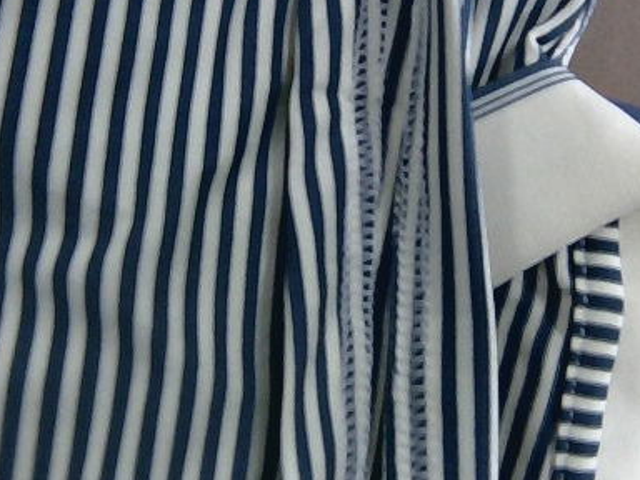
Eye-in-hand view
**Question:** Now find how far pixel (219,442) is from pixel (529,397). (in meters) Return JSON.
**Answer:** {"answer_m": 0.069}

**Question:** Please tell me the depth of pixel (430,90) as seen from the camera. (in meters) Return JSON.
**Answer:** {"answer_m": 0.155}

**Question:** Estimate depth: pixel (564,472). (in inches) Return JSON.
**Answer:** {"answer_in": 6.8}

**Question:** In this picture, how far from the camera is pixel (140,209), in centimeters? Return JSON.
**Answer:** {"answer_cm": 15.1}

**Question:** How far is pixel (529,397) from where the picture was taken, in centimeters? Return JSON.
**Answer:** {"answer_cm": 17.4}

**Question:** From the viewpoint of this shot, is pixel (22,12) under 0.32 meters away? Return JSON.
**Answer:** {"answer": true}

